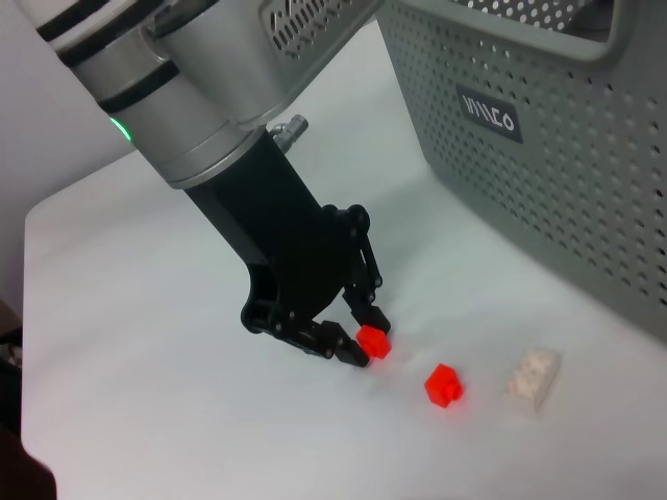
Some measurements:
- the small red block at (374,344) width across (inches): 0.9
